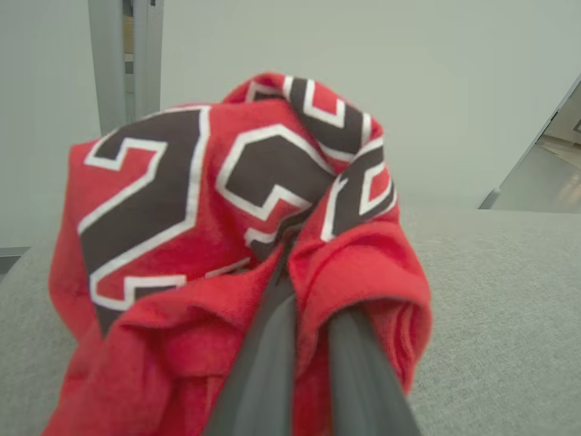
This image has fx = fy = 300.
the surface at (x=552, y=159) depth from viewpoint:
282.6 centimeters
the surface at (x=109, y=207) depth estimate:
8.5 centimeters
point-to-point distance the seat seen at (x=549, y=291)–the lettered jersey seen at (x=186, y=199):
31.9 centimeters
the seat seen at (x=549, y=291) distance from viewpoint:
25.2 centimeters
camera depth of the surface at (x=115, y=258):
8.4 centimeters
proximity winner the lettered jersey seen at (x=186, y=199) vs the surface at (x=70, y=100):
the lettered jersey seen at (x=186, y=199)
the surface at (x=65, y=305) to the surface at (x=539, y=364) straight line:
26.8 centimeters
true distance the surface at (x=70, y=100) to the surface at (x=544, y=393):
56.1 centimeters
